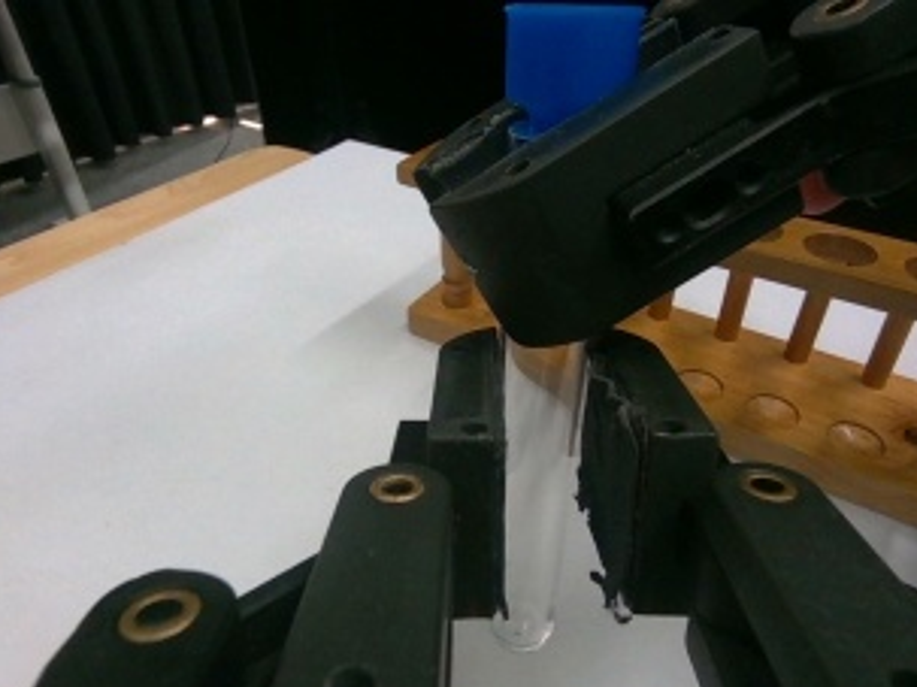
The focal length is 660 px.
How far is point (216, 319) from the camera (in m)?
0.33
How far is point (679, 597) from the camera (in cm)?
8.1
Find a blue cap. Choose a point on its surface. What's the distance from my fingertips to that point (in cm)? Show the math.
Where the fingertips would meet: at (537, 408), depth ~ 11.4 cm
Blue cap: at (573, 40), depth ~ 6.4 cm
Forward = object depth - fingertip depth = 6.4 - 11.4 = -5.0 cm
Right of the fingertips ~ -0.1 cm
Down from the fingertips ~ -3.9 cm
Total distance = sqrt(forward**2 + right**2 + down**2) = sqrt((-5.0)**2 + (-0.1)**2 + (-3.9)**2) = 6.3 cm
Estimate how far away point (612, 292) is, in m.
0.08
